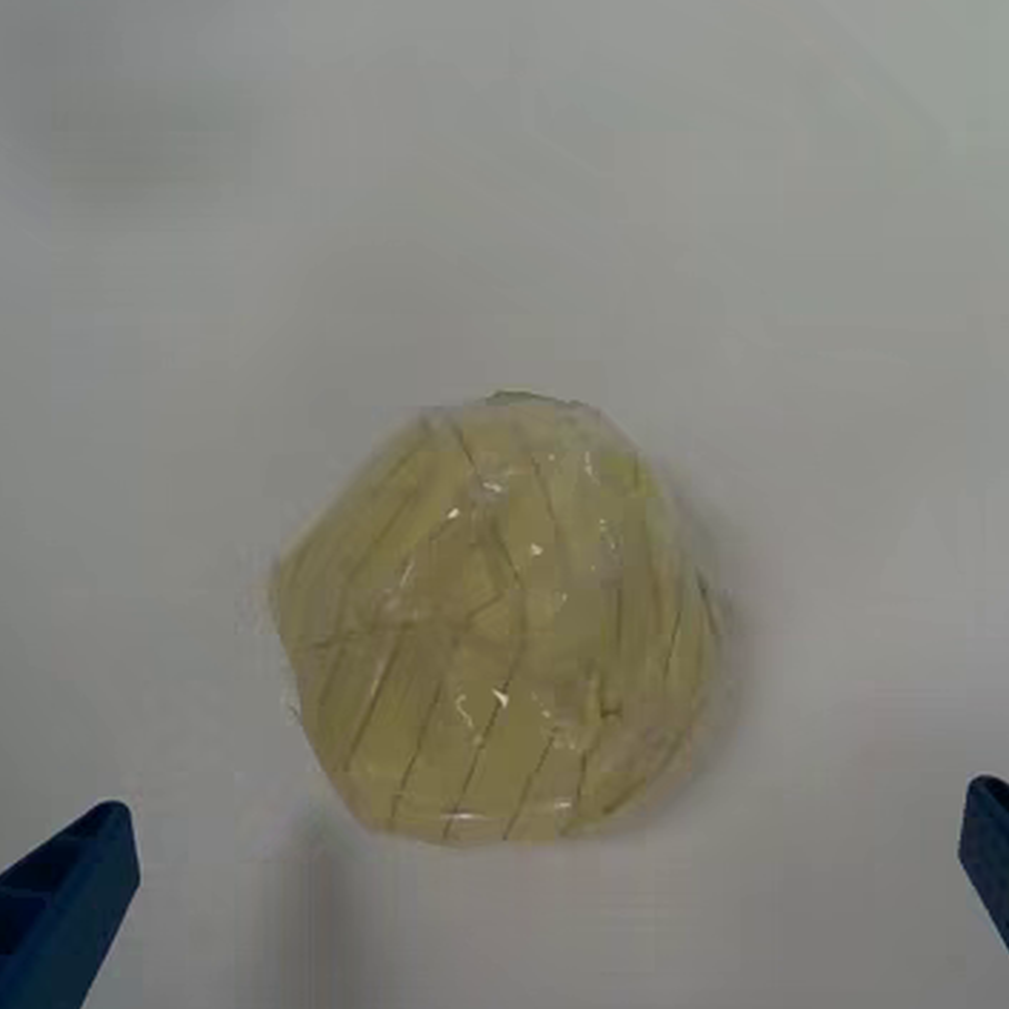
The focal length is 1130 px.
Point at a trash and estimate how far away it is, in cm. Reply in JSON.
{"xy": [504, 624], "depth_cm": 14.2}
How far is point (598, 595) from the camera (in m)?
0.144
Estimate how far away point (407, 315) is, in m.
0.221
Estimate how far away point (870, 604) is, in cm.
20.6
